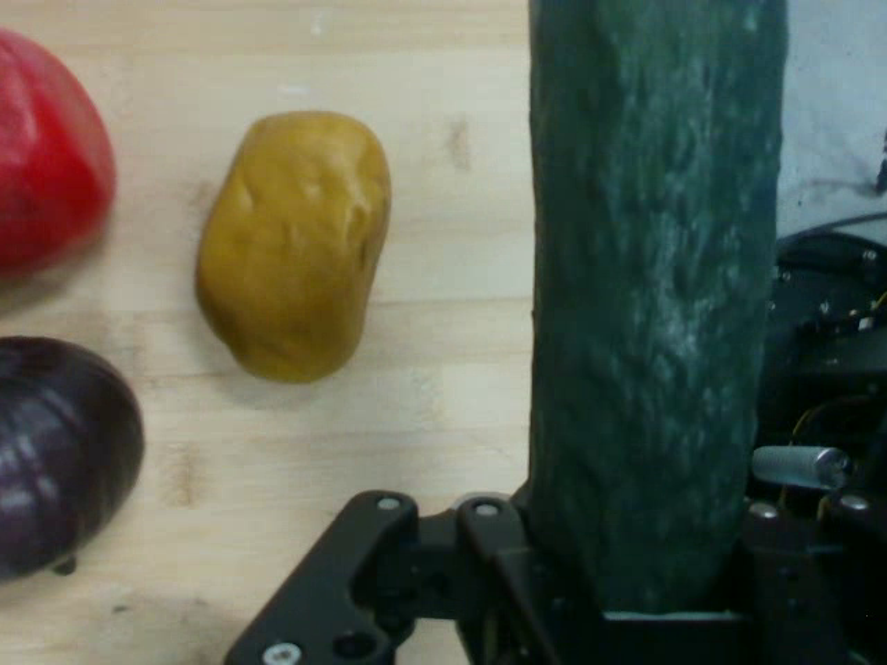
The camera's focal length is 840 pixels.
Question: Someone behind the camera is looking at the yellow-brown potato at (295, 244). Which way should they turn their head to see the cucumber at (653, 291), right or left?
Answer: Right

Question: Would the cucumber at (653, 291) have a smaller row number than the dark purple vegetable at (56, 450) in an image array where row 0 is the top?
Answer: Yes

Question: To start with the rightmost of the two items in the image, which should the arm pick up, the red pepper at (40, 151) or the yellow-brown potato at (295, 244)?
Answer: The yellow-brown potato

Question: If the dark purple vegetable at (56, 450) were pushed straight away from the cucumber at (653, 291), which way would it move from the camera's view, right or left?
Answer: Left

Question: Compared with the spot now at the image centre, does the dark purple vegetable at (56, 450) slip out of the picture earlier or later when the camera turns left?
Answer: Later

